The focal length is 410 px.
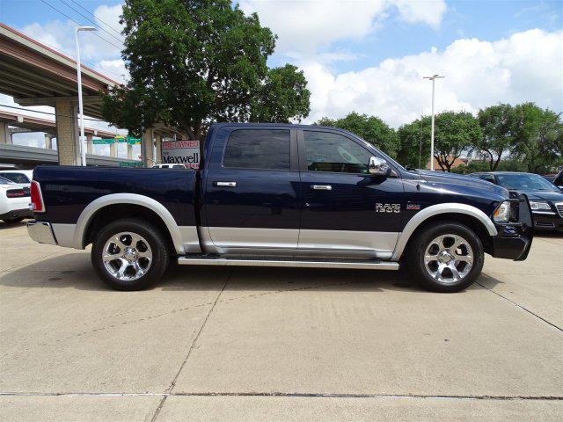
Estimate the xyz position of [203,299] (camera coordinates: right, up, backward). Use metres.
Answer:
(-0.87, -0.99, -4.55)

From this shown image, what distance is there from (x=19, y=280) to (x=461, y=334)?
5.36m

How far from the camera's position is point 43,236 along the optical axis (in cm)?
488

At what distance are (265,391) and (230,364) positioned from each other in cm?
45

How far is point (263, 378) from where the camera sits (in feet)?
9.53

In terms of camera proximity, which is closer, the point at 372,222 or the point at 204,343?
the point at 204,343

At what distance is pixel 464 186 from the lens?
4.80 m

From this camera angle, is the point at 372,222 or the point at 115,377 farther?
the point at 372,222

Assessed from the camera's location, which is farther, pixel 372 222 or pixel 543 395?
pixel 372 222

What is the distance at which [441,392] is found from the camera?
2746mm

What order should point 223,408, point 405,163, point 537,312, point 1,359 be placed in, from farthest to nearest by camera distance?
point 405,163 > point 537,312 > point 1,359 > point 223,408

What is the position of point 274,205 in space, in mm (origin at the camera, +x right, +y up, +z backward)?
(-87, 67, -4723)

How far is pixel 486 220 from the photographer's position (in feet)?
15.4

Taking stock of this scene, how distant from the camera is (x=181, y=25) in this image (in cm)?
1880

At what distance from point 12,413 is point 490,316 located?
4.09 metres

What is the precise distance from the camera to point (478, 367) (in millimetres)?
3076

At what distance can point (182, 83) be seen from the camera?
1995 centimetres

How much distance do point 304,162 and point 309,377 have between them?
263cm

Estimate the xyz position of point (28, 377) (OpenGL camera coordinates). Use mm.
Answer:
(-1820, -1199, -2918)

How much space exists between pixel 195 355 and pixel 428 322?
222cm

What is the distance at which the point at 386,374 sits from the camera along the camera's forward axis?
298cm

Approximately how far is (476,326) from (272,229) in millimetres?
2342

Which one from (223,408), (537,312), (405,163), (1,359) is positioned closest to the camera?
(223,408)
